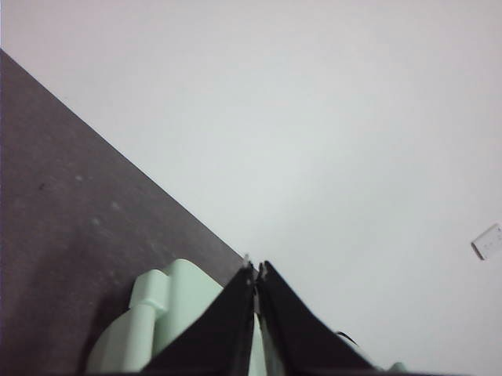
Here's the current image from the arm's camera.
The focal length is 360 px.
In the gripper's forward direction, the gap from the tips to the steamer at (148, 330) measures 10.4 cm.
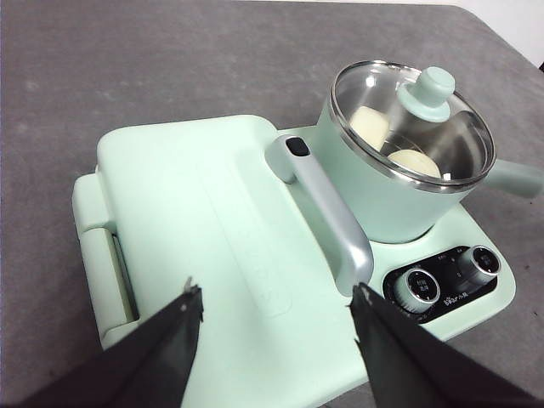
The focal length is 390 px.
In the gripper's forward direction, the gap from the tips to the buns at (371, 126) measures 24.8 cm.
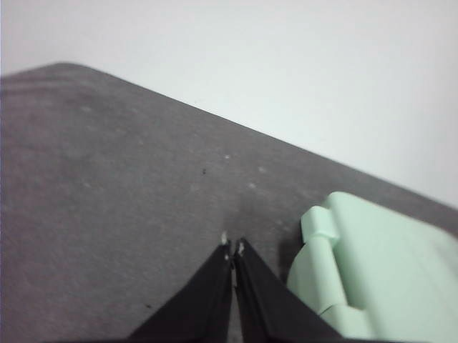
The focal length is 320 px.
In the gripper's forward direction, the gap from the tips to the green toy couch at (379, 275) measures 8.8 cm.
